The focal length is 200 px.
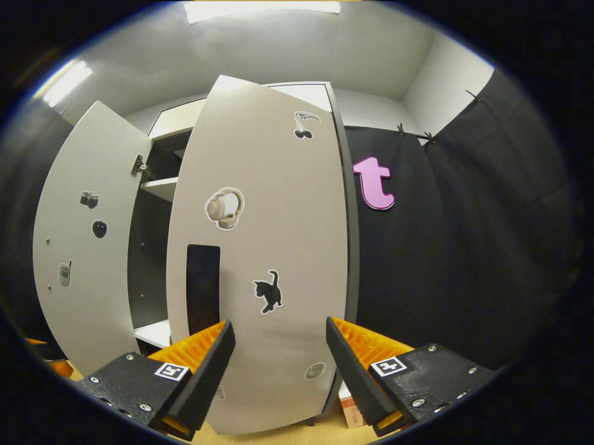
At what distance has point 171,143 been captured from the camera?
0.46 metres

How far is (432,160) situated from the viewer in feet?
2.75

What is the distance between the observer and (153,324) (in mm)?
397

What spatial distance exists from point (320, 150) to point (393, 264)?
0.64 meters

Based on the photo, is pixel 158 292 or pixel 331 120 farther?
pixel 158 292

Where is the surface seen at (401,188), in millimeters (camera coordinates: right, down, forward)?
(496, -183, 821)

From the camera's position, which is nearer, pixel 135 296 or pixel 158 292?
pixel 135 296

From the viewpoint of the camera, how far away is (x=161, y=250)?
497 mm

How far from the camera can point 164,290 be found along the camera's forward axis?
0.49 meters

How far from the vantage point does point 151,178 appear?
433 mm

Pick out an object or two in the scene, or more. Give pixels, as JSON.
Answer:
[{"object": "dark handle", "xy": [203, 287]}]

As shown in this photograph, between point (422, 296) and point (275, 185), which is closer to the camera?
point (275, 185)

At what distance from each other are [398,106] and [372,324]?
225.0cm

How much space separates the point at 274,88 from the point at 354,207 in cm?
44.2

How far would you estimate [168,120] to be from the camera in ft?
1.41

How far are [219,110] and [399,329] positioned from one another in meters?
0.98

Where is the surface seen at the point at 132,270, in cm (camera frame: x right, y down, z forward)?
(-42.2, 14.0, 36.2)

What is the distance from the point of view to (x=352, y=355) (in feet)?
0.28
